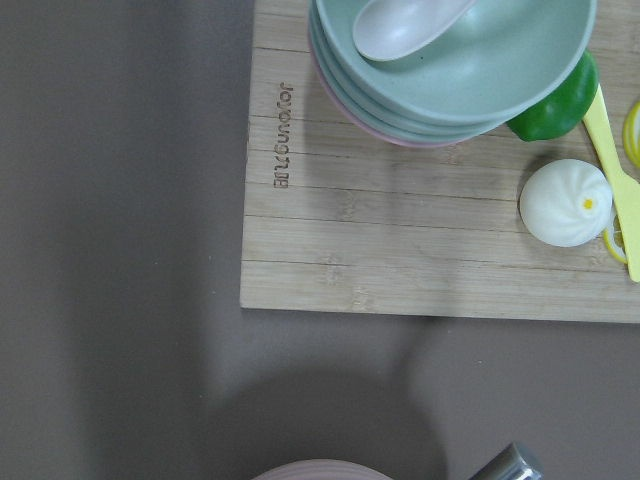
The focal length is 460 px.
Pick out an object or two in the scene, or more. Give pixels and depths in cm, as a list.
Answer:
- wooden board [400, 251]: 32.6 cm

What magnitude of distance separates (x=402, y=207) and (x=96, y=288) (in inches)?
8.75

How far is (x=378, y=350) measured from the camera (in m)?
0.346

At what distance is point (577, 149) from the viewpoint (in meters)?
0.332

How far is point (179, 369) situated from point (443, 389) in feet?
0.647

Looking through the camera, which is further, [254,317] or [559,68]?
[254,317]

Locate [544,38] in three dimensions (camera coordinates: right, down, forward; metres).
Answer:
(0.115, -0.103, 0.238)

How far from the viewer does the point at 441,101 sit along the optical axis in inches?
9.85

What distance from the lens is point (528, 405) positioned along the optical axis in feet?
1.179

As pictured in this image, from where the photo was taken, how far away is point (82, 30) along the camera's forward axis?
0.312 metres

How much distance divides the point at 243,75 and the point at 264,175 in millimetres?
74

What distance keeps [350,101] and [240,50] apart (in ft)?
0.411

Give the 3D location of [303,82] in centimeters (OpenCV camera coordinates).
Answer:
(-1.2, -10.5, 31.1)

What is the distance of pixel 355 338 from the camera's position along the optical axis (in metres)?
0.343

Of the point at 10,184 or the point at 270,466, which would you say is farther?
the point at 270,466

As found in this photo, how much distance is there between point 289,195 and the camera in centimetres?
31.6

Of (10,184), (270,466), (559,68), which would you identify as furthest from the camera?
(270,466)

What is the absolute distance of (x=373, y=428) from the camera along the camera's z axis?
35.0 centimetres
